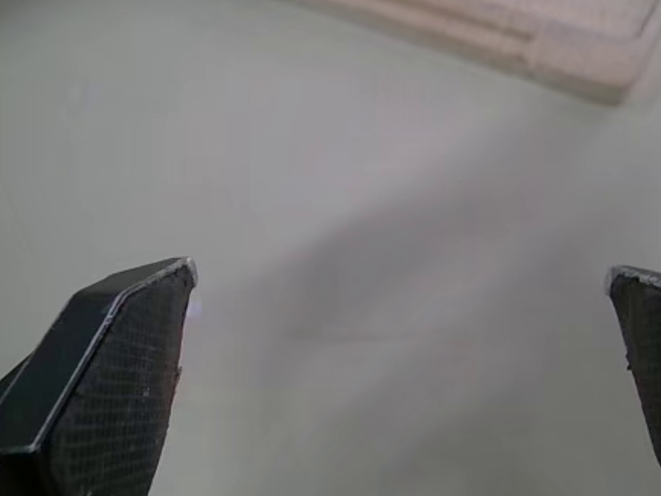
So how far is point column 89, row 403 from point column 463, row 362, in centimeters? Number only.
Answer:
9.4
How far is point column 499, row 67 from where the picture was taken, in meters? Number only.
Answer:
0.177
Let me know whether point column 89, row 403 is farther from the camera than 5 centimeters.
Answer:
Yes
